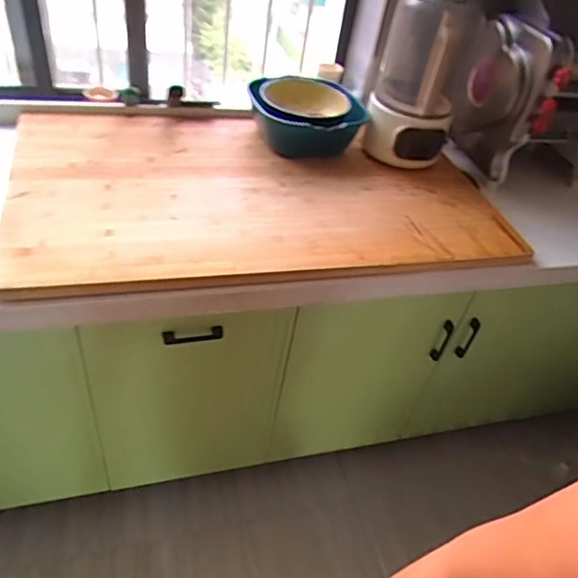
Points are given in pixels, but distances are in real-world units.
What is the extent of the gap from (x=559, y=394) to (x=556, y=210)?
1.940 ft

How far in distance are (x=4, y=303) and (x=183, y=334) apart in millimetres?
287

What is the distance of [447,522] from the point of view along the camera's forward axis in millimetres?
1408

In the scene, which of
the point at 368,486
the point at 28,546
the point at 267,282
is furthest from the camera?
the point at 368,486

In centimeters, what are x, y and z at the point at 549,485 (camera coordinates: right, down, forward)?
(77.1, 58.0, 152.1)

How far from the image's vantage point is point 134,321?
86.0 centimetres

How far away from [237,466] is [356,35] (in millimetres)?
1178

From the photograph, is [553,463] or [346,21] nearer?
[346,21]

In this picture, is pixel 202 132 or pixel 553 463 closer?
pixel 202 132

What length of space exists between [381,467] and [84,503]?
79.3 centimetres

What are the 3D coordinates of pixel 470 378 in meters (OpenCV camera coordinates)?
(0.475, 0.232, 1.345)

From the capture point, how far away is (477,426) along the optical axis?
1.556m

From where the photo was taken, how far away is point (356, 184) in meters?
1.109

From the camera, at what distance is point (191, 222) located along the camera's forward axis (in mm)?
920

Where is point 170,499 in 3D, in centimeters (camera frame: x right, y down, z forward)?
(-30.7, 54.6, 133.3)

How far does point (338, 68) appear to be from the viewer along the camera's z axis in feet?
4.509

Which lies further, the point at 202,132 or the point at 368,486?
the point at 368,486

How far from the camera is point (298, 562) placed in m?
1.315

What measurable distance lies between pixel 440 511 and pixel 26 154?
4.385 feet

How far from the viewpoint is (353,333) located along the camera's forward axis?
1.067 m

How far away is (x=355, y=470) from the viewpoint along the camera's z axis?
144.2 cm

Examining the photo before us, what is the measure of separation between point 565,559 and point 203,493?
4.064 ft

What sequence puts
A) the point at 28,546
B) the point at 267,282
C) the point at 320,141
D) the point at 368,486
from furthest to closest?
1. the point at 368,486
2. the point at 28,546
3. the point at 320,141
4. the point at 267,282
